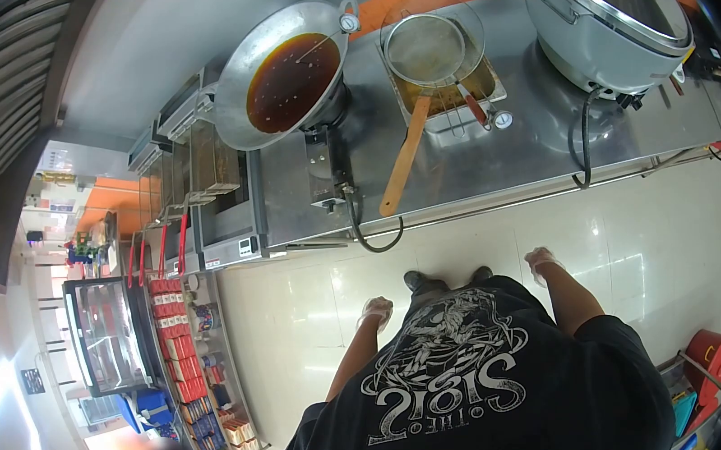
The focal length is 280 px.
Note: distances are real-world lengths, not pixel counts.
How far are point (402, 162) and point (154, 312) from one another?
209.4 centimetres

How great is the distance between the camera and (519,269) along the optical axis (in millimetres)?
1406

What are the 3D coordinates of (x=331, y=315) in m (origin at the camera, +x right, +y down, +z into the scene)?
(-0.204, 0.645, 1.891)

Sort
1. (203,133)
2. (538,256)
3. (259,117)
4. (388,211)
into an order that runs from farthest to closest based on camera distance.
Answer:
(203,133) → (259,117) → (538,256) → (388,211)

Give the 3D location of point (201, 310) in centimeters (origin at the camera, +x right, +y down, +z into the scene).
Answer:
(-141.4, 76.3, 209.6)

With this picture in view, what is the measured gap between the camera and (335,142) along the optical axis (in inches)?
36.98

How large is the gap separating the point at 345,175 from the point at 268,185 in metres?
0.326

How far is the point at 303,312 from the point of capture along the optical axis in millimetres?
2060

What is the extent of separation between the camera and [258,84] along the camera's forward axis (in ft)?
2.633

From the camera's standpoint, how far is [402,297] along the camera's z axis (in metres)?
1.612

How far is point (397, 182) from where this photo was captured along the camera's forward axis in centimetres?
57.6

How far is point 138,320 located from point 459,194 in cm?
218.4

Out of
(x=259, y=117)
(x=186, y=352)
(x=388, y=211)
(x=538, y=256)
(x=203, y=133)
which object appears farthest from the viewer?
(x=186, y=352)

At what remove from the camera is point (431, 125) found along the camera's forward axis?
30.34 inches

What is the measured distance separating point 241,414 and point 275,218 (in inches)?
87.34

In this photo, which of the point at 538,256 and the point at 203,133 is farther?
the point at 203,133

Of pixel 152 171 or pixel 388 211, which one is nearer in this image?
pixel 388 211

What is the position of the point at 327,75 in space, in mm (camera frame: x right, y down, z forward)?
(-86, -413, 682)

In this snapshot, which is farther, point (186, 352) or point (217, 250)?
point (186, 352)

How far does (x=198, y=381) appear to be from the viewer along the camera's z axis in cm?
165.4

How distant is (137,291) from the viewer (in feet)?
4.827

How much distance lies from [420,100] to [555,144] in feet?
2.382

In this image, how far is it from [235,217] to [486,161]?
1077 millimetres
